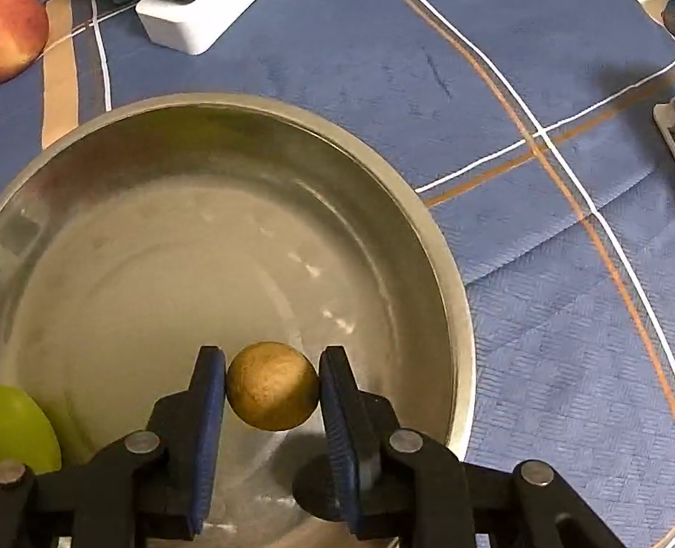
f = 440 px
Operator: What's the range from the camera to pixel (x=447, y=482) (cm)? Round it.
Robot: 7 cm from the camera.
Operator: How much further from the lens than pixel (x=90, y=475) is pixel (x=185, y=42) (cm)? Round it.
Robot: 16 cm behind.
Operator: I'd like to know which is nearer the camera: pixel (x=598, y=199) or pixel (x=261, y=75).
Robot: Pixel (x=598, y=199) is closest.
